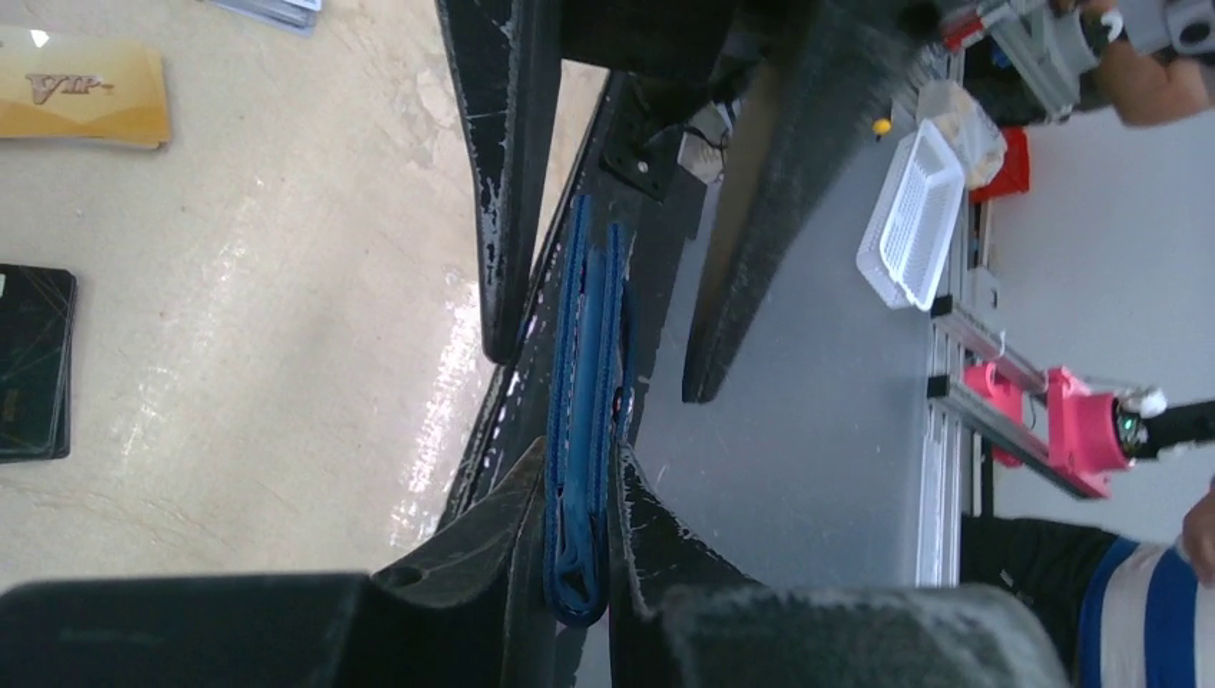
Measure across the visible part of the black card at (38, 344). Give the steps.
Physical size ≈ 9.1 cm
Opposite edges: (38, 267), (38, 459)
Size in pixels = 459 - 267 = 192 px
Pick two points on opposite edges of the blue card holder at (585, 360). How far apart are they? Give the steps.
Physical size ≈ 1.2 cm
Opposite edges: (550, 407), (616, 414)
Size in pixels = √((616 - 550)² + (414 - 407)²) = 66 px
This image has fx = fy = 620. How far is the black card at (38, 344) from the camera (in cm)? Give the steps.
Distance = focal length × physical size / size in pixels = 620 × 9.1 / 192 = 29.4 cm
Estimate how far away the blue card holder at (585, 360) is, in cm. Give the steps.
Distance = focal length × physical size / size in pixels = 620 × 1.2 / 66 = 11.3 cm
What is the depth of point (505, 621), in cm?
5.1
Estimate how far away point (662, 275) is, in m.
0.529
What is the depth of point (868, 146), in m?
0.771
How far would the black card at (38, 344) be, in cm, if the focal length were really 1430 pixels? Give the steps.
Distance = focal length × physical size / size in pixels = 1430 × 9.1 / 192 = 67.8 cm
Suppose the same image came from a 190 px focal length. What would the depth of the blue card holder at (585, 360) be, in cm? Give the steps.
Distance = focal length × physical size / size in pixels = 190 × 1.2 / 66 = 3.5 cm
